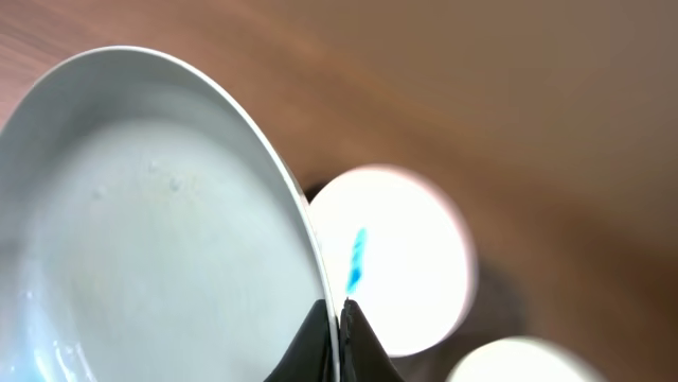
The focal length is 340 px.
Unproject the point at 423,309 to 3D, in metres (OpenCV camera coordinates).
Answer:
(0.089, 0.121, 0.348)

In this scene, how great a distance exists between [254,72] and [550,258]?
1.579 feet

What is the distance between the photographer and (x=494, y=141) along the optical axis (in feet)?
1.76

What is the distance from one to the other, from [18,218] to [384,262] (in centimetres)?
29.2

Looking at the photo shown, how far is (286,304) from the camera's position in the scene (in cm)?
11.0

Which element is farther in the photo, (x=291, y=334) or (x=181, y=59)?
(x=181, y=59)

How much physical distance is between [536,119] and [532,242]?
6.91 inches

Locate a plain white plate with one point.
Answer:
(149, 224)

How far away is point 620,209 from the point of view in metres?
0.55

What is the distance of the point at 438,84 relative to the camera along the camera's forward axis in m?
0.50

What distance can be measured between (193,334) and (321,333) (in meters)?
0.07

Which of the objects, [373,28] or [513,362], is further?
[373,28]

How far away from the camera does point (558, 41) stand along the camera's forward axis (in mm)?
407

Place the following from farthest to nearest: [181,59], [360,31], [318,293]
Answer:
[360,31] > [181,59] > [318,293]

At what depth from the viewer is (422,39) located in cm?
45.8

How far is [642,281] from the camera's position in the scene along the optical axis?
0.54 metres

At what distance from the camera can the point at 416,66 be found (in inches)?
19.22

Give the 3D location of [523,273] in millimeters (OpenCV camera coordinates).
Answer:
(247, 109, 448)
